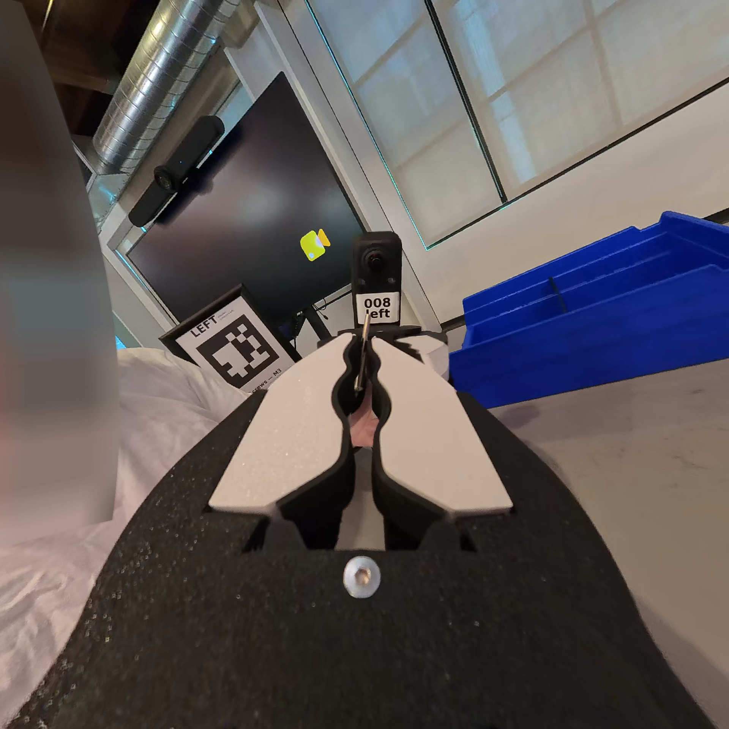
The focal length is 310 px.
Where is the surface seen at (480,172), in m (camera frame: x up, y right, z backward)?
(1.512, 0.911, -2.410)

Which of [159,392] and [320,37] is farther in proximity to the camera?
[320,37]

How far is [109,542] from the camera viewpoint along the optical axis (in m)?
0.27

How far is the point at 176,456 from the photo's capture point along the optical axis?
0.33m

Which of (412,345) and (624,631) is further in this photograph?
(412,345)

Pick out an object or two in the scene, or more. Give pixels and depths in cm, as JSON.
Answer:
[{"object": "marker board", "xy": [233, 347], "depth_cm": 82.3}, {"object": "blue divided bin", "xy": [592, 315], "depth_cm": 30.3}, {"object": "grey table", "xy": [632, 434], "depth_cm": 27.8}, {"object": "dark monitor", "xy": [244, 220], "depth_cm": 176.0}]

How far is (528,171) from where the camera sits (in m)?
2.31

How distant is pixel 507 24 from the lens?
2.00 metres

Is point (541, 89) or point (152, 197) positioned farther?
point (541, 89)

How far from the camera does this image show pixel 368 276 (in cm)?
26.7

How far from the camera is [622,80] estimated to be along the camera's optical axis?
76.53 inches

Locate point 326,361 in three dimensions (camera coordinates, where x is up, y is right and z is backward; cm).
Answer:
(0.1, -1.3, -10.7)

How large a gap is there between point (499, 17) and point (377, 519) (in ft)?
10.07

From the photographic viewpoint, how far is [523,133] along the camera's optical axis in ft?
7.27

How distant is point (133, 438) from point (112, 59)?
12.276 feet

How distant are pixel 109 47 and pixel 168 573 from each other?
4.03m

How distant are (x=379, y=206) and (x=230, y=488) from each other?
300.0 cm

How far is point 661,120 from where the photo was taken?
1931mm
